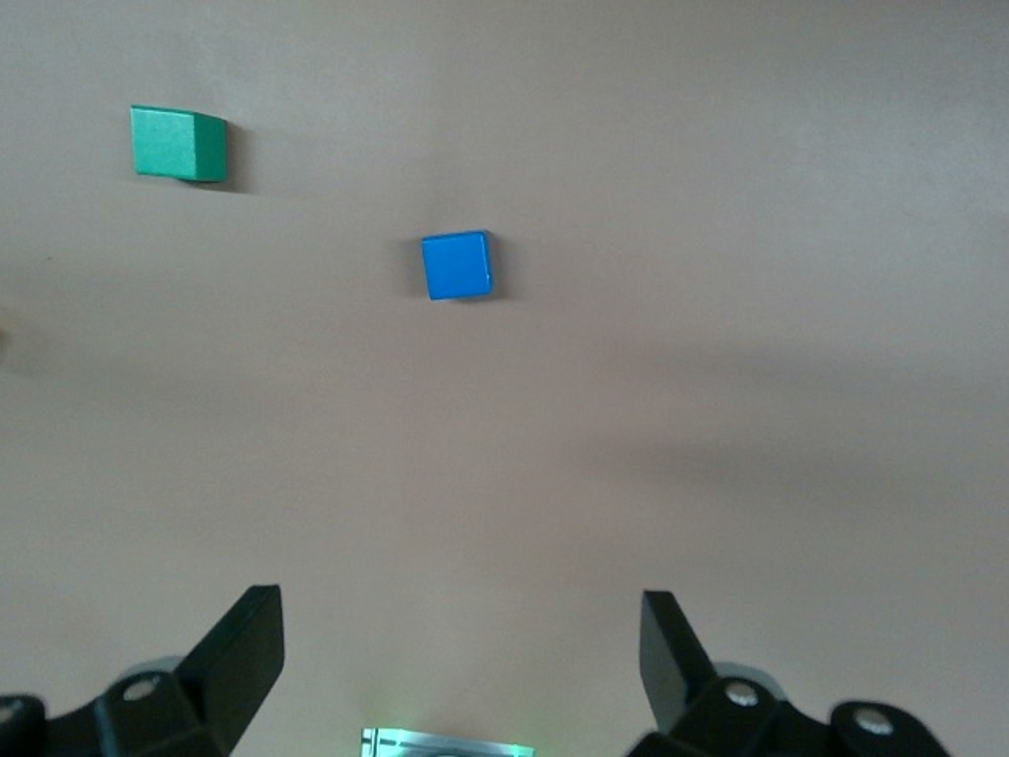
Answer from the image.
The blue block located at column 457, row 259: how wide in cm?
5.0 cm
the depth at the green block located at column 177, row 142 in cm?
45.2 cm
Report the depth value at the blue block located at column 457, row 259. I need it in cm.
47.9 cm
